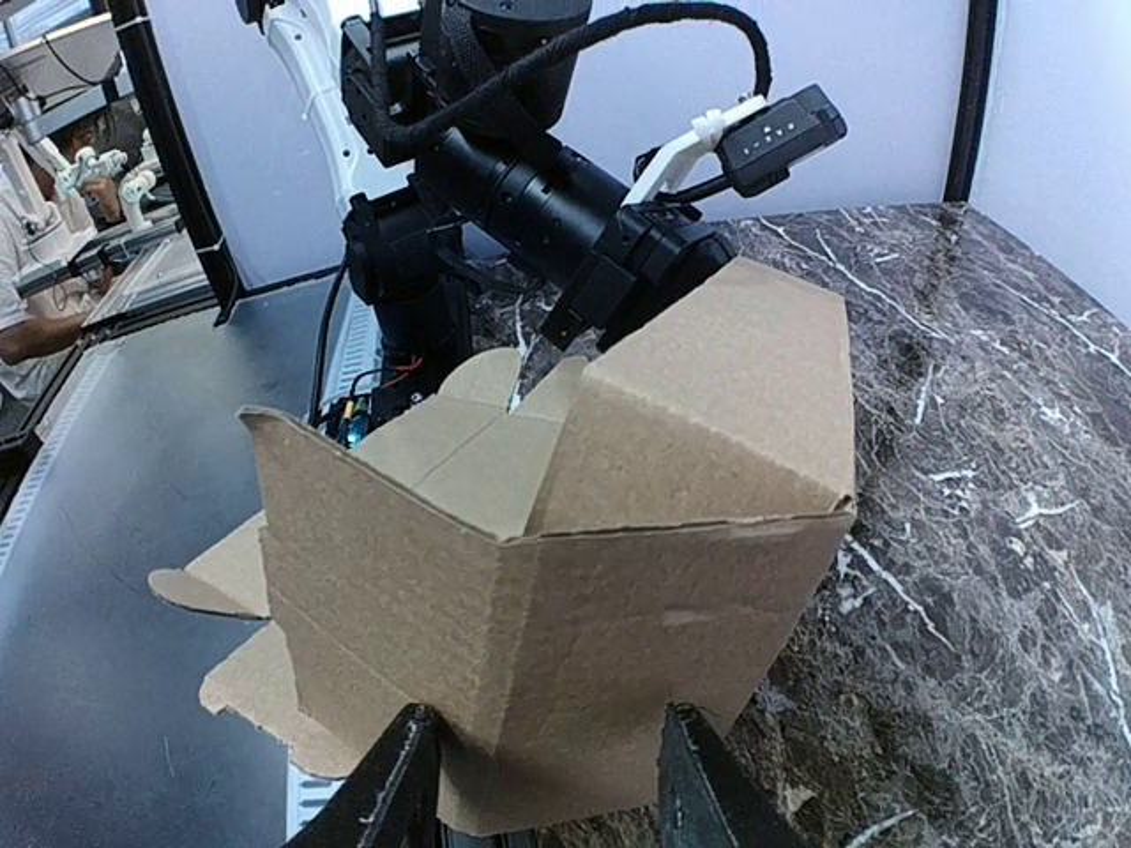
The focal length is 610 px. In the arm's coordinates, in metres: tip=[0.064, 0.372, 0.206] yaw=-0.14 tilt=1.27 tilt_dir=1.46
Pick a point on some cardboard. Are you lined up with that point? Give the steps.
Cardboard: pixel (559, 566)
Where the gripper would land if it went straight down: (550, 733)
Gap right in the image ≈ 0.005 m
Gap up in the image ≈ 0.012 m
Image right, in the arm's axes = (cos(yaw), sin(yaw)) = (cos(-0.14), sin(-0.14)) = (0.990, -0.140)
Image up, in the arm's axes = (-sin(yaw), cos(yaw)) = (0.140, 0.990)
Move = gap right × image right + gap up × image up = 0.005 × (0.990, -0.140) + 0.012 × (0.140, 0.990) = (0.007, 0.011) m
Target = tip + move = (0.064, 0.372) + (0.007, 0.011) = (0.071, 0.383) m
Length of the move = √(0.007² + 0.011²) = 0.013 m
Lined up (within 0.02 m)? 0.013 < 0.02, so yes
